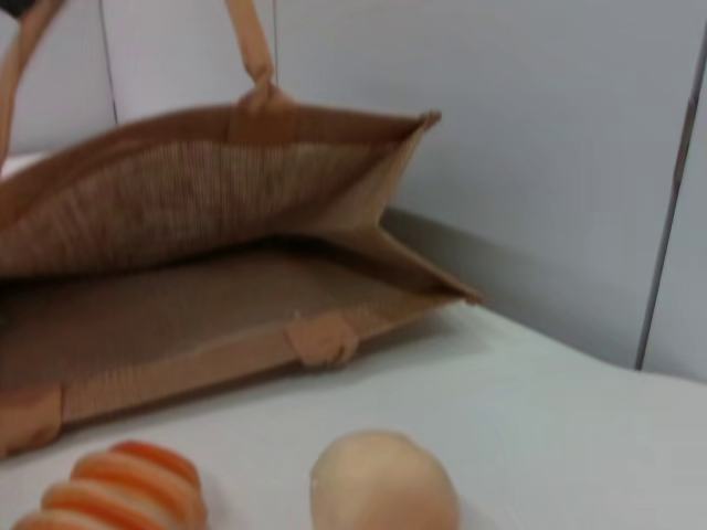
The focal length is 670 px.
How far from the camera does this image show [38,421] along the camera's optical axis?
0.329 meters

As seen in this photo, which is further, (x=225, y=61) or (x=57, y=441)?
(x=225, y=61)

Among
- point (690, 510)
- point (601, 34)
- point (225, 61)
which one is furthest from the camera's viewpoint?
point (225, 61)

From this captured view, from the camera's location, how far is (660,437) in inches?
13.17

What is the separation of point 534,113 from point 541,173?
4.1cm

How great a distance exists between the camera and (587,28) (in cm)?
40.0

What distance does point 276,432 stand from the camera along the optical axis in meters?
0.340

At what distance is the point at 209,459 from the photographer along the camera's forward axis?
1.052ft

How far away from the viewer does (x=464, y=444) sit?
32.9 centimetres

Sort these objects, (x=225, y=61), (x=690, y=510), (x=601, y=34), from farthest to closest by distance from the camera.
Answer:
(x=225, y=61)
(x=601, y=34)
(x=690, y=510)

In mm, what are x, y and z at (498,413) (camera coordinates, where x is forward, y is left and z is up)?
(353, -72, -77)

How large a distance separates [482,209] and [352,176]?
115mm

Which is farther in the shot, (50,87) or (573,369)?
(50,87)

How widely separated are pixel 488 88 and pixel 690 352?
0.713ft

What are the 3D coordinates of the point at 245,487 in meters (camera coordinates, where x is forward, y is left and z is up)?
(0.303, 0.052, -0.099)

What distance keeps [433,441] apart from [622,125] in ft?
0.724

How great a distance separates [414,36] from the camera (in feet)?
1.666

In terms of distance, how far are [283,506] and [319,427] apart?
0.057 meters

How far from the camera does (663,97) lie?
37.8cm

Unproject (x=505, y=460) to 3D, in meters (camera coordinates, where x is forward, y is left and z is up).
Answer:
(0.318, -0.068, -0.092)

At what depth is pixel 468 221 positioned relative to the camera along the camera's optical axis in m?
0.523

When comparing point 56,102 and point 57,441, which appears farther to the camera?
point 56,102

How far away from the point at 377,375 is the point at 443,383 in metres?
0.038
